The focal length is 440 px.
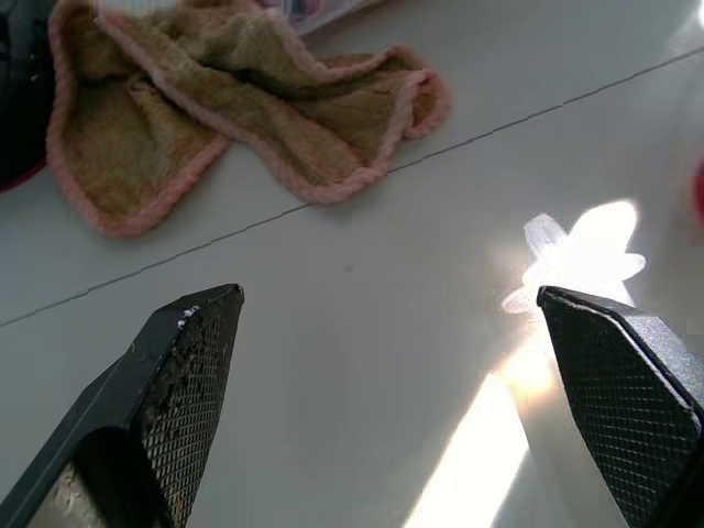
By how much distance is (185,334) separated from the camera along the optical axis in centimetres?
7.0

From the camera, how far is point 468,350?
0.657 ft

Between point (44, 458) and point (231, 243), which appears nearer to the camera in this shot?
point (44, 458)

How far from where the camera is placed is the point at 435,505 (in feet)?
0.563

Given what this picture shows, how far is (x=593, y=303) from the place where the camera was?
8.3cm

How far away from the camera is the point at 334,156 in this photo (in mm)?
255

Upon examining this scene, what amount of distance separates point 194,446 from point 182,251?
0.634 feet

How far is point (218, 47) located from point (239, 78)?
0.079ft

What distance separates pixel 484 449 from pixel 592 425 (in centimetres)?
10.9

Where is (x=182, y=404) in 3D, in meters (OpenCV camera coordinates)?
(-0.026, 0.021, 0.068)

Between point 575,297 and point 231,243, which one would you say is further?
point 231,243

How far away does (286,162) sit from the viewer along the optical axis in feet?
0.863

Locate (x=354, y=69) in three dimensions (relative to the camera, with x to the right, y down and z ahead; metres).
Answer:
(0.002, -0.125, 0.273)

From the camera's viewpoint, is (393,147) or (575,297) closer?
(575,297)

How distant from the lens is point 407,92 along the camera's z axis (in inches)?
9.89

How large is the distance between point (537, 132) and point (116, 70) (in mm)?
294

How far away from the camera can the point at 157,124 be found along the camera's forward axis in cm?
27.5

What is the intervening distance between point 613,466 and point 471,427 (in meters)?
0.114

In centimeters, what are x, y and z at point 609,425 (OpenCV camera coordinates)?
(4.5, 2.7, 7.5)

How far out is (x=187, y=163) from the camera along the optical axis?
0.264m

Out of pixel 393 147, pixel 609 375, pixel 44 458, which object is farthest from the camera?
pixel 393 147

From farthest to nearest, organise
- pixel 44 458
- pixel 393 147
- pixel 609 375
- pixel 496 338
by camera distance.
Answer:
pixel 393 147 > pixel 496 338 > pixel 609 375 > pixel 44 458
